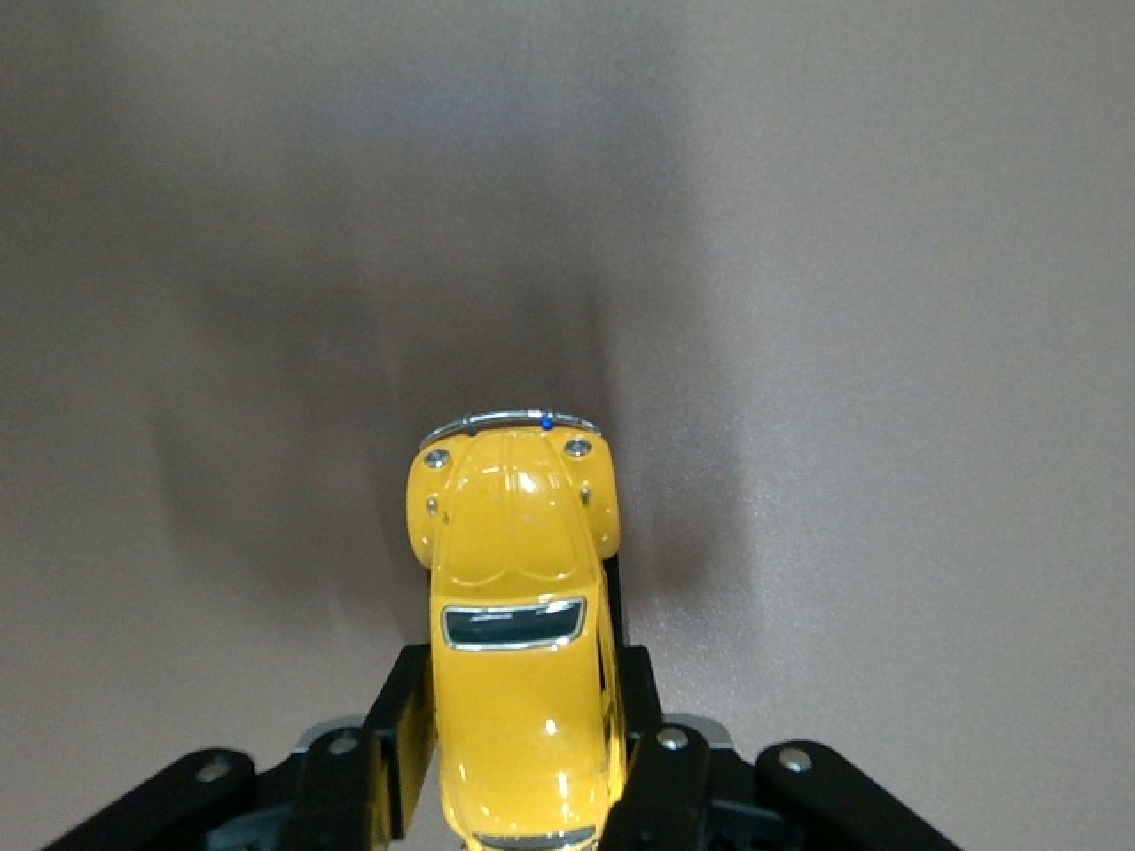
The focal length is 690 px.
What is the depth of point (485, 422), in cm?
15.0
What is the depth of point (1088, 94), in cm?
15.2
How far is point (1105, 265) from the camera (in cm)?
15.6
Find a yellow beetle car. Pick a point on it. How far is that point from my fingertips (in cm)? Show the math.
Where the fingertips would meet: at (526, 678), depth ≈ 16.4 cm
Yellow beetle car: at (516, 612), depth ≈ 12.6 cm
Ahead = object depth − fingertip depth = 12.6 − 16.4 = -3.8 cm
Right of the fingertips ≈ 0.1 cm
Down from the fingertips ≈ -2.6 cm
Distance = √(ahead² + right² + down²) = √((-3.8)² + 0.1² + (-2.6)²) = 4.6 cm
